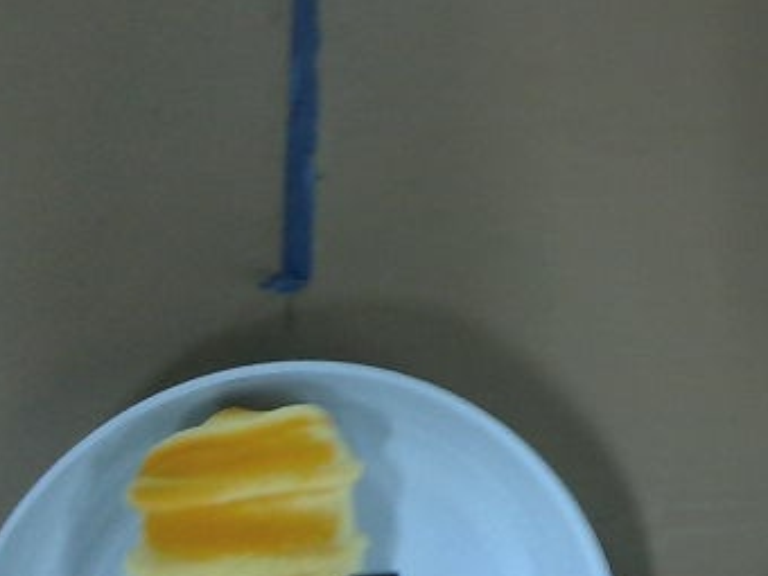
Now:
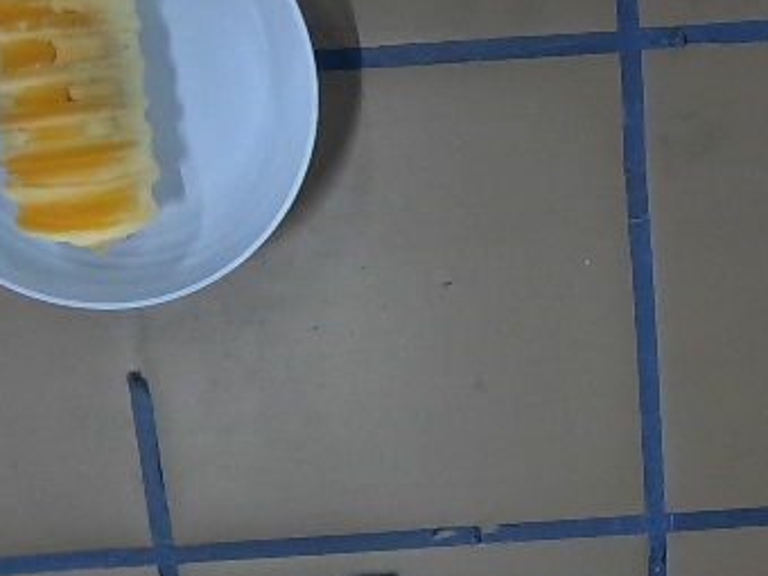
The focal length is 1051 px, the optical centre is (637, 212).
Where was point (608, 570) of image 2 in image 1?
out of view
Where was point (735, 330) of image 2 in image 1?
out of view
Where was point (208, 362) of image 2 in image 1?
out of view
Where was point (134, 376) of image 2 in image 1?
out of view
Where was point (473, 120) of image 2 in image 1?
out of view
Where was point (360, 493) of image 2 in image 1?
out of view
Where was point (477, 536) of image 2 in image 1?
out of view
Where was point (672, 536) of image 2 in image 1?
out of view
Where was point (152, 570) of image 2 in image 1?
out of view
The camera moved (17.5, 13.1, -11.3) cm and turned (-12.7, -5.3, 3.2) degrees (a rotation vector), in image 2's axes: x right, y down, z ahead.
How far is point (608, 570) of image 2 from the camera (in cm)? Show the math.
Same point in image 1: out of view, so can't triangulate
Depth by eye ≈ 53.2 cm
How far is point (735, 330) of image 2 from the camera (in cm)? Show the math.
Same point in image 1: out of view, so can't triangulate
Depth by eye ≈ 51.3 cm
